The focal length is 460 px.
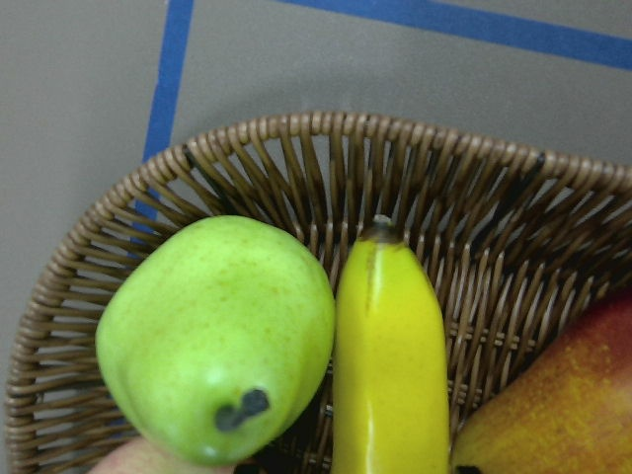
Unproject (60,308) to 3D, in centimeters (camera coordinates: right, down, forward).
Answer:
(-9.8, 2.8, 17.5)

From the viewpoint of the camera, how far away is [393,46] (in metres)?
0.172

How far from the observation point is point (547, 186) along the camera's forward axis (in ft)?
0.489

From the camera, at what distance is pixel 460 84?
0.171 m

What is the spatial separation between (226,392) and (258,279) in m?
0.031

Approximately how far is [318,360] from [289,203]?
60 mm

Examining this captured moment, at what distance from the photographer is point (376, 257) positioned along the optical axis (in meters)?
0.139

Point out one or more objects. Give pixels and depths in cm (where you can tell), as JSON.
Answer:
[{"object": "red-and-yellow fruit", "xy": [553, 395], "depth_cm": 13.1}, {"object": "basket", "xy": [296, 147]}, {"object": "green pear", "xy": [217, 336], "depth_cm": 11.8}]

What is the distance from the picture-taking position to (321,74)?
0.177 meters

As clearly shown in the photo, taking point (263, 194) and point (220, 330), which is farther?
point (263, 194)

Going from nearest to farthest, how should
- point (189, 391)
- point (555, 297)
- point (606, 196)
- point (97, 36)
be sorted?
point (189, 391), point (606, 196), point (555, 297), point (97, 36)

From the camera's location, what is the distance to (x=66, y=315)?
176 millimetres

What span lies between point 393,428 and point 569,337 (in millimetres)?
62

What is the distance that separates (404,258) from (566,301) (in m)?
0.070

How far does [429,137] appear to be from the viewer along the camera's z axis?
13.5cm

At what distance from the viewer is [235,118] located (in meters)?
0.183

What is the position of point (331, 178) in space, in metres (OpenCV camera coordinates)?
(0.005, -0.020, 0.159)

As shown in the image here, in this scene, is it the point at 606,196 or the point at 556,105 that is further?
the point at 556,105
